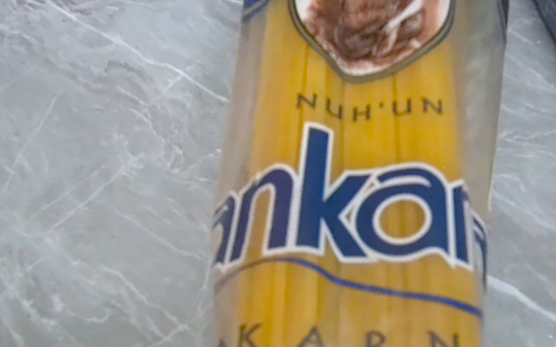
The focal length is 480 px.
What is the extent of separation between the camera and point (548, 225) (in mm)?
126

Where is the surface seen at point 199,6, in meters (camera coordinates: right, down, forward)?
(-0.025, -0.052, 0.186)

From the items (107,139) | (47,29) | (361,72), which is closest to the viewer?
(361,72)

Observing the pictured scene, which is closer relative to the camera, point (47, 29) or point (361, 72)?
point (361, 72)

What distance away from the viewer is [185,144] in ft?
0.53

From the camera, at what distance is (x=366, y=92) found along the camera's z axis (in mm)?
95

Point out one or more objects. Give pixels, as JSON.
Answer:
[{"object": "loose bag", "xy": [353, 283]}]

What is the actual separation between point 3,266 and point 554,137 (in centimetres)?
16.8

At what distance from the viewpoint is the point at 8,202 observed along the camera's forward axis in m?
0.16

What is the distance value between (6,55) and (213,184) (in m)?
0.09

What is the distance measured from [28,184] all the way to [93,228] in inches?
1.06

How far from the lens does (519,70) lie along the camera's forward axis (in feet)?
0.49

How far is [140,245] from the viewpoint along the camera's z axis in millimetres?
150

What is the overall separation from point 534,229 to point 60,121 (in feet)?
0.49

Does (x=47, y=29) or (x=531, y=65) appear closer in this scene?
(x=531, y=65)

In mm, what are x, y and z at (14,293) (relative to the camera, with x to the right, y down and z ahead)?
(-75, 34, 151)

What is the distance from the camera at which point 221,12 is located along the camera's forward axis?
0.18m

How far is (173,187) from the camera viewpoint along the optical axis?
156mm
